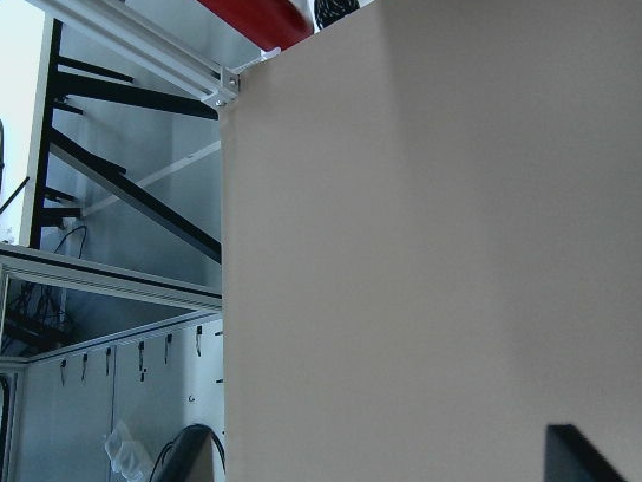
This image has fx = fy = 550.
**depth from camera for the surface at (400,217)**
0.452 m

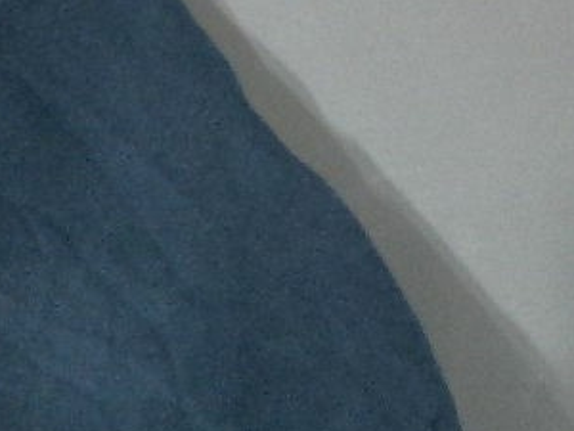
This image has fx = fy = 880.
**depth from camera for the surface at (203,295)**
0.205 m

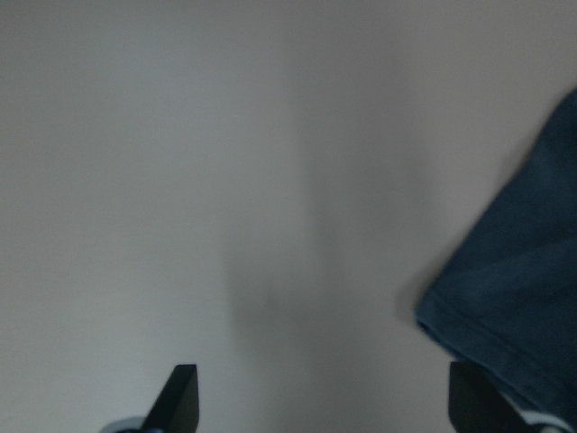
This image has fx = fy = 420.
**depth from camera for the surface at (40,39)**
0.366 m

